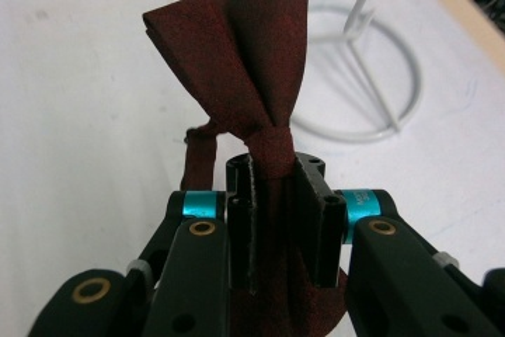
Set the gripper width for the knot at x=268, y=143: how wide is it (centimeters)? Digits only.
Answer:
1.4
